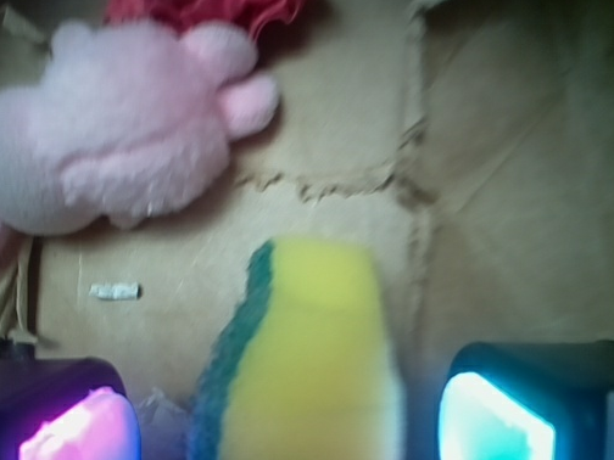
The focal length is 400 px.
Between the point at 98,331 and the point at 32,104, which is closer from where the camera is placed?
the point at 32,104

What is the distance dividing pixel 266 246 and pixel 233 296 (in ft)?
0.055

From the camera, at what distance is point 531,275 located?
0.334ft

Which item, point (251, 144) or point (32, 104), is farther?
point (251, 144)

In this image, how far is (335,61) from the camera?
116 millimetres

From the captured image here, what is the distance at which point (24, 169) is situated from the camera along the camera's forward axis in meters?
0.080

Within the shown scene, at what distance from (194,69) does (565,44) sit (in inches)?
3.88

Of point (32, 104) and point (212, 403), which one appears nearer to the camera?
point (212, 403)

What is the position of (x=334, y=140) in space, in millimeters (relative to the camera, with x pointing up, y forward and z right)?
(24, 111, 8)

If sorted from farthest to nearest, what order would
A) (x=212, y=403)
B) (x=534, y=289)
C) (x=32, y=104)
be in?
(x=534, y=289) → (x=32, y=104) → (x=212, y=403)

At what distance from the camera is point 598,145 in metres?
0.105

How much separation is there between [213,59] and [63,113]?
3.6cm

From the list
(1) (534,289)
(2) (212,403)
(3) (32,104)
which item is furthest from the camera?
(1) (534,289)

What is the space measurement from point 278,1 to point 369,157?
4.7 cm

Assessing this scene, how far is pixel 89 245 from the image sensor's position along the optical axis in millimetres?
108

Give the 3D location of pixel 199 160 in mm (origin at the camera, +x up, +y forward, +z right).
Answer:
(16, 90, -24)

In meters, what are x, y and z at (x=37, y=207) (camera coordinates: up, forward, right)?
(0.005, 0.085, -0.061)

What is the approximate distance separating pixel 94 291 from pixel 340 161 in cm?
7.6

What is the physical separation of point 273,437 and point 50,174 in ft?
0.237

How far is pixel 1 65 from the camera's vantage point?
0.390ft

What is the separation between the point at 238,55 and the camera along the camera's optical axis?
0.320 ft

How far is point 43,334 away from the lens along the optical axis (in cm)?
10.4

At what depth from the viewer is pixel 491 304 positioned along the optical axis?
0.330 ft
